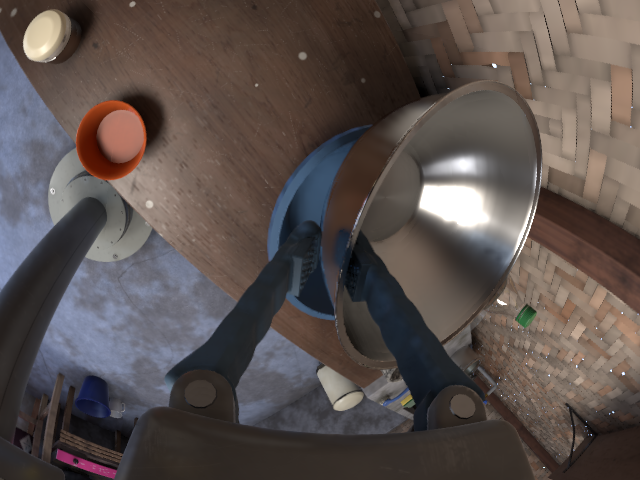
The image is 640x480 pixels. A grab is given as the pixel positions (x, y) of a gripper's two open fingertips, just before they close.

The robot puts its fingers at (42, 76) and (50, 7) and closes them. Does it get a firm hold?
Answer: Yes

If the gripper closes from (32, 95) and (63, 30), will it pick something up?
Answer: No

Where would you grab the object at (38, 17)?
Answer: [[38, 71], [71, 6]]

